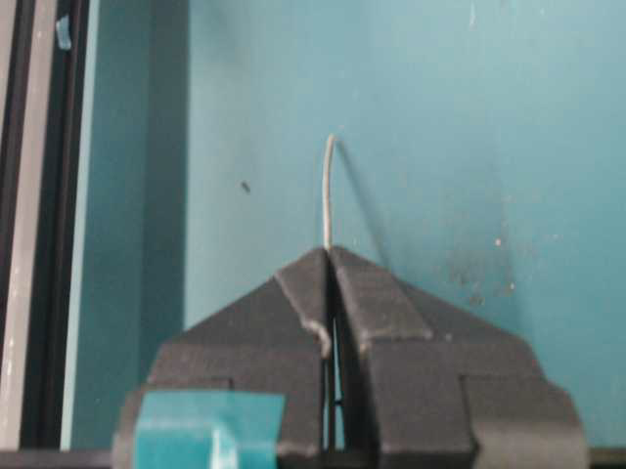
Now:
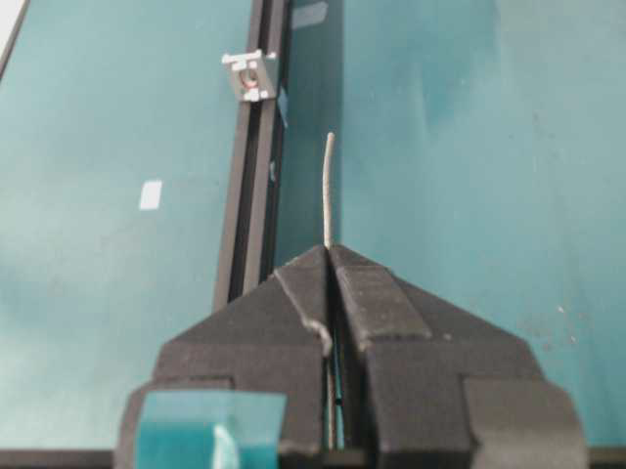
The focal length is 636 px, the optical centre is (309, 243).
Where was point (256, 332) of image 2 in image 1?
on the gripper
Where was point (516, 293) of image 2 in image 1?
[439, 219]
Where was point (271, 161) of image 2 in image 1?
[59, 19]
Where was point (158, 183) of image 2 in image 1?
out of view
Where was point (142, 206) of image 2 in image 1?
out of view
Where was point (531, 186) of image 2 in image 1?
[466, 49]
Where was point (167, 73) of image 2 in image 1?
out of view
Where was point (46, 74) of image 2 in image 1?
out of view
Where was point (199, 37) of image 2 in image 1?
out of view
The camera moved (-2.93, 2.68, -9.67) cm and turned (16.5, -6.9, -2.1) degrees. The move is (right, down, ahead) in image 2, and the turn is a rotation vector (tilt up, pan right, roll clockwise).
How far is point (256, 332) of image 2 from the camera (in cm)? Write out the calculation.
Match in image 1: it moves with the camera, so can't triangulate
Depth by eye ≈ 9.0 cm
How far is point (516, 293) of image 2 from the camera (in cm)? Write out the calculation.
Match in image 1: (439, 219)
Lens distortion: small
Without the rotation = (439, 219) rotated by (-16.5, 6.9, 2.1) degrees = (525, 415)
Shift in y = 415 − 293 = 122 px
Pixels from centre = 415 − 243 = 172 px
Depth = (focal length × move down − pixels from centre × move ahead) ÷ shift = (636 × 2.68 − 172 × (-9.67)) ÷ 122 = (1704.48 − (-1663.24)) ÷ 122 = 3367.72 ÷ 122 = 27.6 cm
